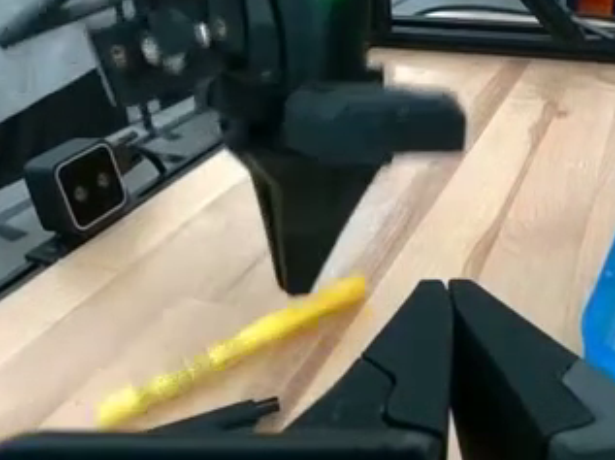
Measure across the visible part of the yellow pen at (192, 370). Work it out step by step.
Actual size ≈ 13.1 cm
Endpoints: (99, 418), (363, 283)
Size in the image = √((363 - 99)² + (418 - 283)²) = 297 px
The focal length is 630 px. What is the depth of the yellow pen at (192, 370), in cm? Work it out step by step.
Distance from the camera = focal length · actual size / size in the image = 630 · 13.1 / 297 = 27.8 cm
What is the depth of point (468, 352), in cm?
8.4
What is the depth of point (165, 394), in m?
0.263
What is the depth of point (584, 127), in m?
0.483
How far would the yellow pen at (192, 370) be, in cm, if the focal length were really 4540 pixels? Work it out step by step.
Distance from the camera = focal length · actual size / size in the image = 4540 · 13.1 / 297 = 200.2 cm
